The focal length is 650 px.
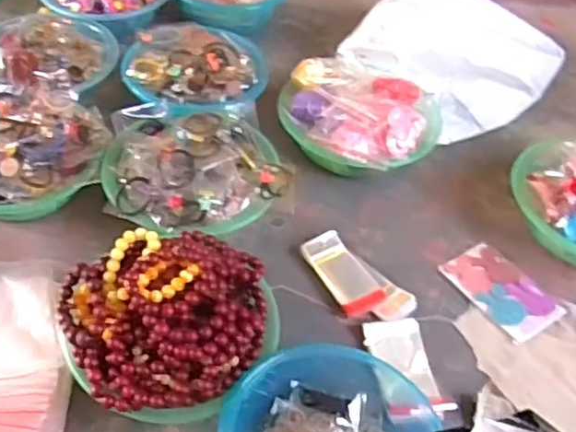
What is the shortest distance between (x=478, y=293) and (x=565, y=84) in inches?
23.89

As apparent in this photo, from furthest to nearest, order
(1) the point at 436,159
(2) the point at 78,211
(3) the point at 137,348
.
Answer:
(1) the point at 436,159 > (2) the point at 78,211 > (3) the point at 137,348

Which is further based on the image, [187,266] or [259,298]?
[259,298]

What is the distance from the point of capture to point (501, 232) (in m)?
1.007

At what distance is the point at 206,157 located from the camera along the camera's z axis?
0.880 m

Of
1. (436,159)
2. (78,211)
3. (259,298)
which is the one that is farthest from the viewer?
(436,159)

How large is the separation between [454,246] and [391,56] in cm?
36.2

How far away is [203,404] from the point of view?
0.677m

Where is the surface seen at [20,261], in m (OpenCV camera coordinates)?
(-0.346, 0.058, 0.808)

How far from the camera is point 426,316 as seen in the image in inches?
33.93

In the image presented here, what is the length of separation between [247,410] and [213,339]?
0.084 m

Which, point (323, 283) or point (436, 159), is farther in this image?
point (436, 159)

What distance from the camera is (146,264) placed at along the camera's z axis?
67.5 centimetres

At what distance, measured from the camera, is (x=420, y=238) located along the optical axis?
95.7cm

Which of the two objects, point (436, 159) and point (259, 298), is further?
point (436, 159)

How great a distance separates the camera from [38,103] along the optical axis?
2.970 feet

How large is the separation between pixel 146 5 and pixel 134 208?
516 mm

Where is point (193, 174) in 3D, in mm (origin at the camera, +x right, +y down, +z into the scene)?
(-126, -54, 857)

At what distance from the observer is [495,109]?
1.166 meters

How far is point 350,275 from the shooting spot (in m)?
0.886

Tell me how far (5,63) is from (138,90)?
0.218 metres

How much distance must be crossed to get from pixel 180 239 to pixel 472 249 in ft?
1.401

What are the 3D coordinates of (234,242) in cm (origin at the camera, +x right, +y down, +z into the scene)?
(-7.6, 3.7, 89.2)
